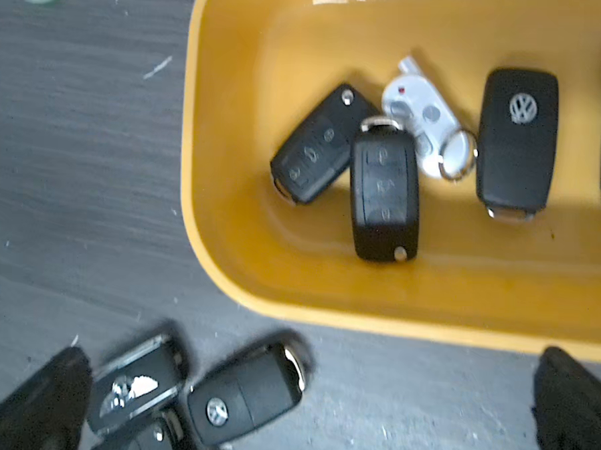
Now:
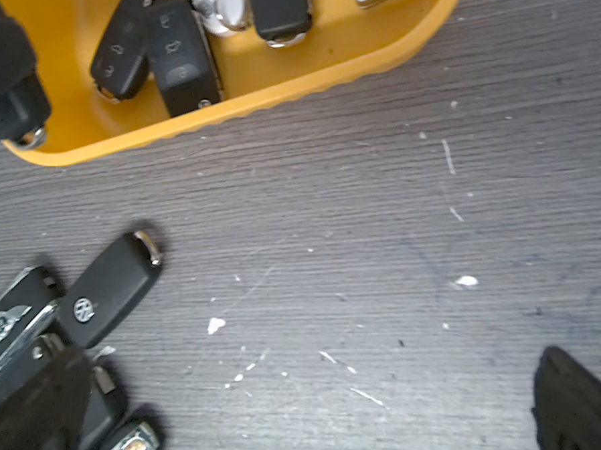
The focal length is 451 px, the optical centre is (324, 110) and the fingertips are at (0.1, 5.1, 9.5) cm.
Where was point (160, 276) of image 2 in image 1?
[302, 398]
